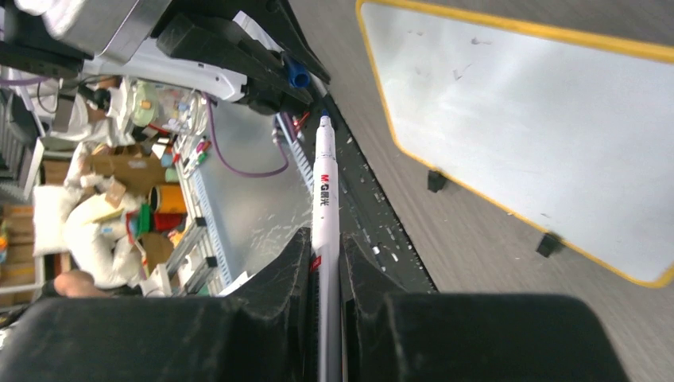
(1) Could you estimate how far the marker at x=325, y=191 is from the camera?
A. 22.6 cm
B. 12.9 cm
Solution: B. 12.9 cm
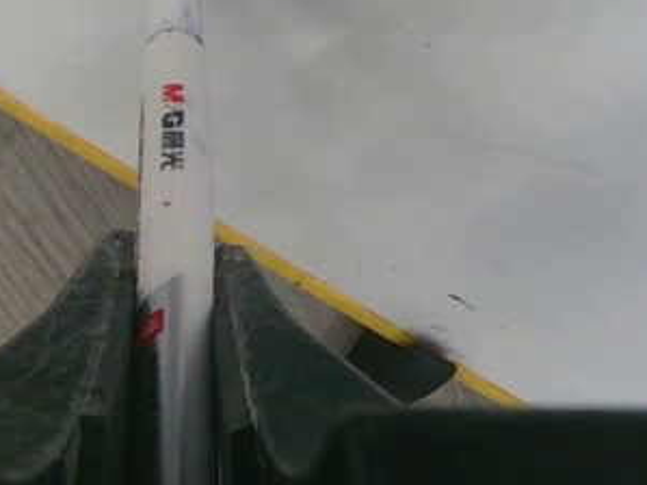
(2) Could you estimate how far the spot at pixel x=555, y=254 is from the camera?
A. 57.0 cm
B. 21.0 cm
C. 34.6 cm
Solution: B. 21.0 cm
